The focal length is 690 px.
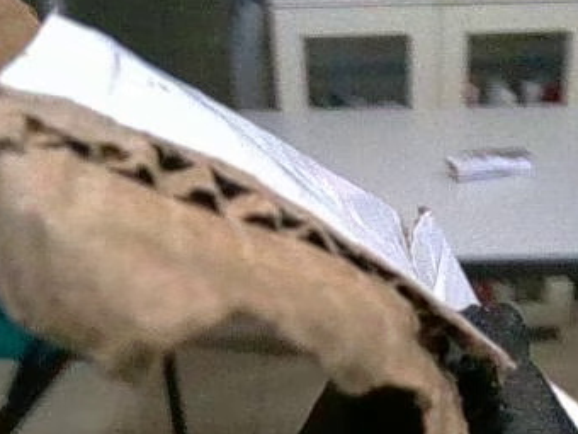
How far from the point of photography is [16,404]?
2.658ft

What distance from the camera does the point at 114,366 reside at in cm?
6.3

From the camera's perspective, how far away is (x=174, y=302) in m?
0.064

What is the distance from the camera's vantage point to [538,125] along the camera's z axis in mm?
981

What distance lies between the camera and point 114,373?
2.50 inches

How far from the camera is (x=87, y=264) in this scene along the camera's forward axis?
0.200ft

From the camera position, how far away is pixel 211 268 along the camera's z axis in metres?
0.068
